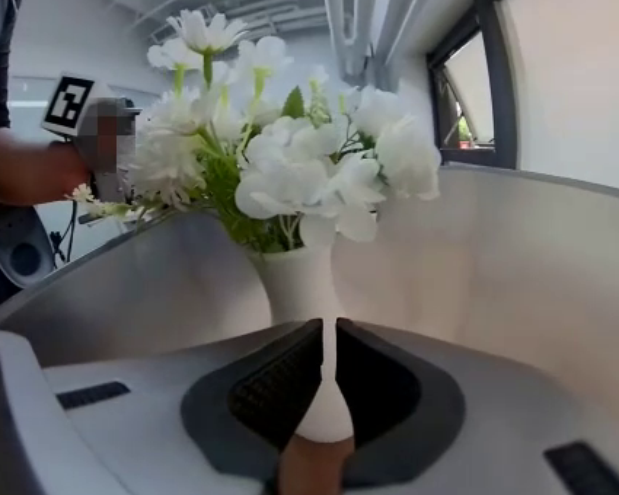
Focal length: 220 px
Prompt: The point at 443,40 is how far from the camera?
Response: It's roughly 0.94 m from the lens.

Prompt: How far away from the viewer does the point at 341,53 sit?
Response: It's about 1.58 m away.

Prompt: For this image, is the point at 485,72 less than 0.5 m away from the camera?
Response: no

